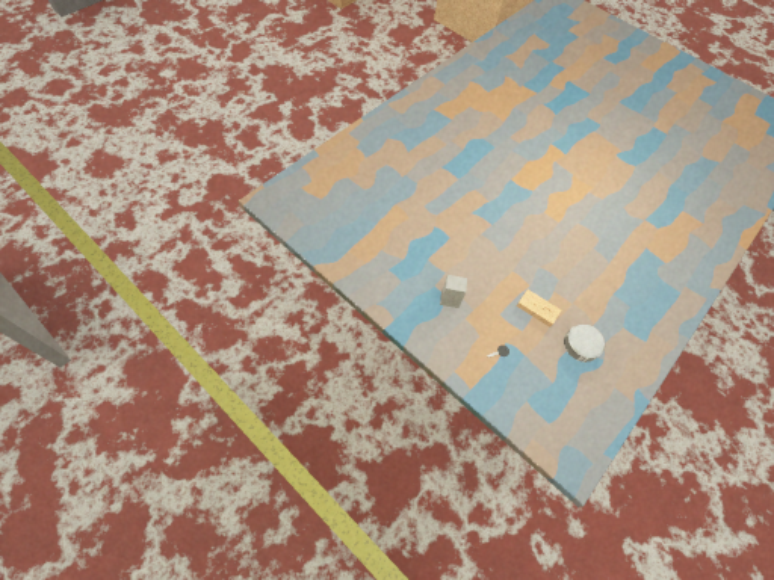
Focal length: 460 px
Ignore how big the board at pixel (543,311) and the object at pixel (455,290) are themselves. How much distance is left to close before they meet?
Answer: 138 mm
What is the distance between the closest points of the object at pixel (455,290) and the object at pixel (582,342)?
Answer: 254 mm
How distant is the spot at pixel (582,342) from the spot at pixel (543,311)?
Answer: 111 mm
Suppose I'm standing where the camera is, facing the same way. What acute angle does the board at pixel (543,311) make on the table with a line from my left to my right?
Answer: 36°
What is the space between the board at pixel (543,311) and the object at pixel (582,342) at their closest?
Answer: 37 mm
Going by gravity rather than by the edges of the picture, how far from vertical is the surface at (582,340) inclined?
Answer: 90°
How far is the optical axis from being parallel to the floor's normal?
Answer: 29°
